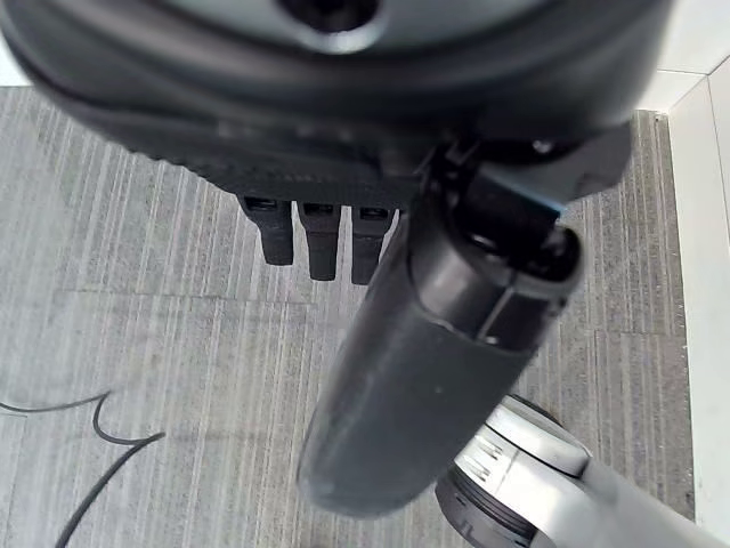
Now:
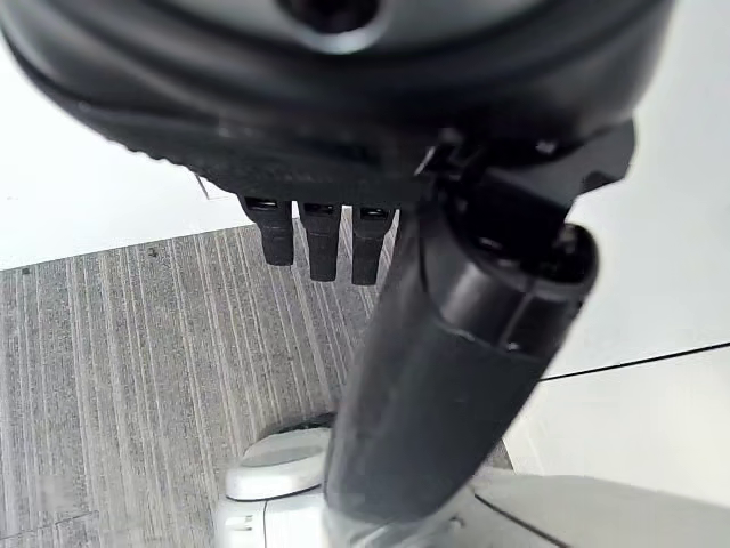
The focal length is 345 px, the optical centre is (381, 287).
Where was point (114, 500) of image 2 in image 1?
[331, 300]
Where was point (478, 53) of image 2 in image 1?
on the gripper
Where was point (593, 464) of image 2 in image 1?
out of view
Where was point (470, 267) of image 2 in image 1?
moved
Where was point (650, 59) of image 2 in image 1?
on the gripper
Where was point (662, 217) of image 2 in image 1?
out of view
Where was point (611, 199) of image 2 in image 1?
out of view
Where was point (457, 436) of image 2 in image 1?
on the gripper
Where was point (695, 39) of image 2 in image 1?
out of view
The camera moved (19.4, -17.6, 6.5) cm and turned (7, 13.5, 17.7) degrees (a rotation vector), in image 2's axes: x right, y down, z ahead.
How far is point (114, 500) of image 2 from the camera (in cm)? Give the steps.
Match in image 1: (331, 300)
Lens distortion: small
Corrected for the turn = (331, 300) rotated by (-7, -13.5, -17.7) degrees = (257, 373)
Shift in x = 257 - 114 = 143 px
Pixels from centre = 257 - 381 = -124 px
Depth = (focal length * move right - pixels from centre * move ahead) / shift = (345 * 19.4 - (-124) * 6.5) / 143 = (6693 - (-806)) / 143 = 7499 / 143 = 52.4 cm
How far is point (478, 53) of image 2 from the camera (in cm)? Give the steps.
Match in image 1: it moves with the camera, so can't triangulate
Estimated depth: about 4.2 cm
